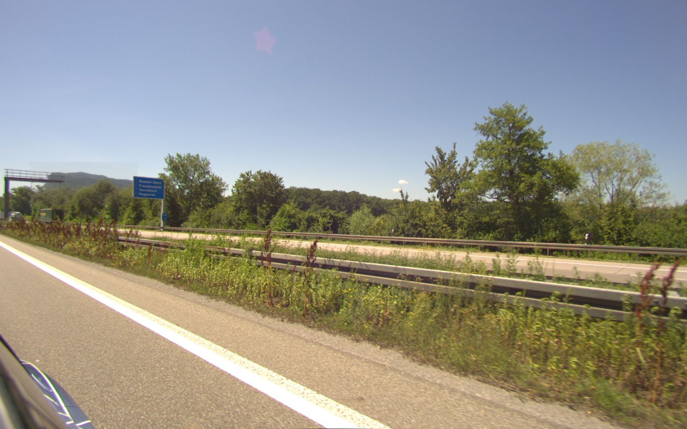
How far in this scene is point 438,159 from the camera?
33156 mm

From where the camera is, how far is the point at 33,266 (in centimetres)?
1120

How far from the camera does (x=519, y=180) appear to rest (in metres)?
23.5

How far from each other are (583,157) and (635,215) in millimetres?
7130

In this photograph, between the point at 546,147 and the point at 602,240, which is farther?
the point at 546,147

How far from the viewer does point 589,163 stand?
82.7 ft

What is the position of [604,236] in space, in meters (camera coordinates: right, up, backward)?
(15.71, -1.33, -21.09)

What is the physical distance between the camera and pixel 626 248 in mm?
17786

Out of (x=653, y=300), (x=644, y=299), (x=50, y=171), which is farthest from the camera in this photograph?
(x=50, y=171)

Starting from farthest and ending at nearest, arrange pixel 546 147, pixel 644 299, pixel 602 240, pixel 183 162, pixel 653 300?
1. pixel 183 162
2. pixel 546 147
3. pixel 602 240
4. pixel 644 299
5. pixel 653 300

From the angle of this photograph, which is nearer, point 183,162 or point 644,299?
point 644,299

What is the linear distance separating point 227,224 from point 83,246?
37964 mm

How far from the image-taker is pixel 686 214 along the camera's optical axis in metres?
20.7

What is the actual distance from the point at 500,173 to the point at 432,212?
6.32 meters

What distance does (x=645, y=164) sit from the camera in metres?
24.0

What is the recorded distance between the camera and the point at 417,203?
29745mm

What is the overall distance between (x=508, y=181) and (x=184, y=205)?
54.5 metres

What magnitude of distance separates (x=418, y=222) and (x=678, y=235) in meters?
15.0

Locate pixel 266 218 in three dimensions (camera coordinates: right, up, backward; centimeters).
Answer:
(-915, -63, -4532)

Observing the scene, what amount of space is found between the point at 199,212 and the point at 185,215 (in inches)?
180

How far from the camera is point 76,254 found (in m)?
14.7

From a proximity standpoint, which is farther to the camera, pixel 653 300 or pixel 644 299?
pixel 644 299

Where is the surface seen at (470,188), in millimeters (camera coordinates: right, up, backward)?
(9319, 1675, -25172)
